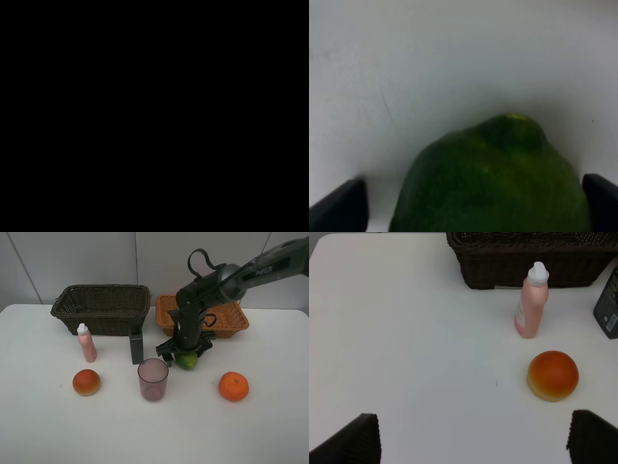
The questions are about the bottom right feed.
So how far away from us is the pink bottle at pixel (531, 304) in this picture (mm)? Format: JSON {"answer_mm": 420}
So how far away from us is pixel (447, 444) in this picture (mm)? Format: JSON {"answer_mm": 380}
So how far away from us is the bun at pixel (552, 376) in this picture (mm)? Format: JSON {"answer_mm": 385}
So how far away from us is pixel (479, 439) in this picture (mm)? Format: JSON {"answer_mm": 384}
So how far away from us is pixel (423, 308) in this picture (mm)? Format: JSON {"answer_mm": 515}
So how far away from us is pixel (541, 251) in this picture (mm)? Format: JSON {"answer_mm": 435}
